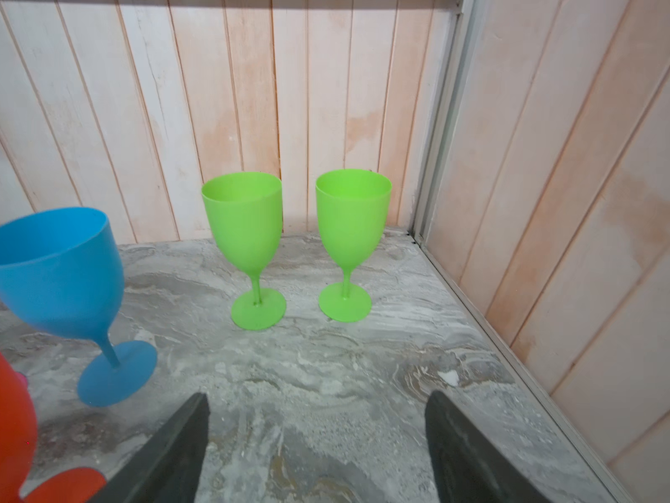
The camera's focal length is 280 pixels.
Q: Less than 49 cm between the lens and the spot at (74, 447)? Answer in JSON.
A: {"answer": true}
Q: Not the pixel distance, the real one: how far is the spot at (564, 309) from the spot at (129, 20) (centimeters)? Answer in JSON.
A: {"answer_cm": 65.5}
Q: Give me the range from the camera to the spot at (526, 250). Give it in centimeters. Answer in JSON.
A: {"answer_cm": 38.4}
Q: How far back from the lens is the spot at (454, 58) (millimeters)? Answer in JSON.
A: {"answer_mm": 445}
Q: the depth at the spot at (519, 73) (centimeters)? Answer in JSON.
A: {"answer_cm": 37.2}
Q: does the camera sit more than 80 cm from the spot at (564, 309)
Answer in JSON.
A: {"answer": false}
